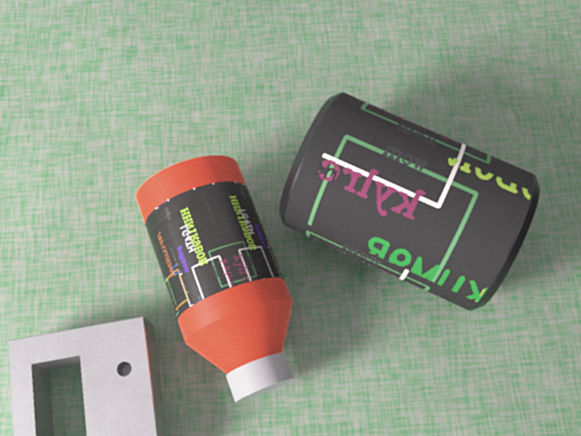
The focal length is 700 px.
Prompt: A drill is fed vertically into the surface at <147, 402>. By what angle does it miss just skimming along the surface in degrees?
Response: 89°

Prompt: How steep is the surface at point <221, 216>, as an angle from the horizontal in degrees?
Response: 19°

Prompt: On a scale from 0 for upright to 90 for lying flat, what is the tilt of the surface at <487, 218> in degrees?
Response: 80°

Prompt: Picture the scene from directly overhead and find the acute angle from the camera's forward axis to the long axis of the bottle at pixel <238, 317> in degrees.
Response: 23°

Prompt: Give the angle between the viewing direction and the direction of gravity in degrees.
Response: 18°

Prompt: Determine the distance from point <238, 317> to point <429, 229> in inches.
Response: 4 in

